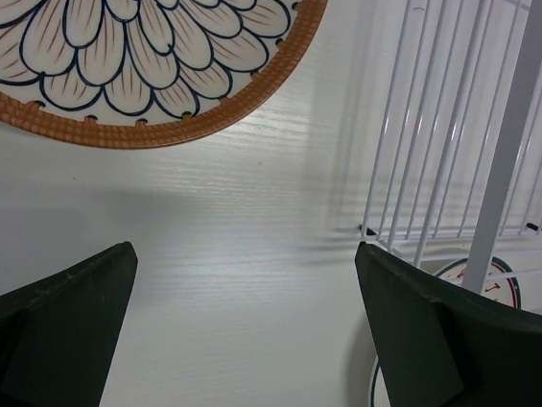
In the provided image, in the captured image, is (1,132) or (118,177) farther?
(118,177)

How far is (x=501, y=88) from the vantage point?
1.080 ft

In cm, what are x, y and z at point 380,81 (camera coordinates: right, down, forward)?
(7.7, -8.6, 26.5)

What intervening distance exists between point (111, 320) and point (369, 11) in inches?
9.38

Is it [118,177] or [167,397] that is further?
[167,397]

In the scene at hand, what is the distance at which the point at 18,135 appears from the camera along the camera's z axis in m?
0.17

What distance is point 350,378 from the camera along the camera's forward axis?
12.80 inches

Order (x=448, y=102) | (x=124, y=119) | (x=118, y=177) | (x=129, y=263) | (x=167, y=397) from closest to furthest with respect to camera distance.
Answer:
1. (x=129, y=263)
2. (x=124, y=119)
3. (x=118, y=177)
4. (x=167, y=397)
5. (x=448, y=102)

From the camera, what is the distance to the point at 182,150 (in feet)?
0.69

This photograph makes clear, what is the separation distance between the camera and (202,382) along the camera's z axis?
0.831ft

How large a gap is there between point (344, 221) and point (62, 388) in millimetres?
218

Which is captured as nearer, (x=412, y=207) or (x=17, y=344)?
(x=17, y=344)

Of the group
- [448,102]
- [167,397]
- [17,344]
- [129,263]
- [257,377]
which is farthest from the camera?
[448,102]

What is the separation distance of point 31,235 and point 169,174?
7.6 centimetres

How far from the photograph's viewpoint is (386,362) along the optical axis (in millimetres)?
116

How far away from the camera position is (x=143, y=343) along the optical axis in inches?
8.88

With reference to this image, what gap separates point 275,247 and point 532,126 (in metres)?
0.28

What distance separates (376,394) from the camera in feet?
1.08

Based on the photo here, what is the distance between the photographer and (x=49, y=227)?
0.19 m

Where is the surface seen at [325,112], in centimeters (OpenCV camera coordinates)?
(3.6, -6.0, 25.0)

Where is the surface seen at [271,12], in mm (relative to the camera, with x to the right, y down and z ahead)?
(0, -99, 194)

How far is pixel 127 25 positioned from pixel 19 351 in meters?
0.15

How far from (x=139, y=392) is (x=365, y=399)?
21.1 cm
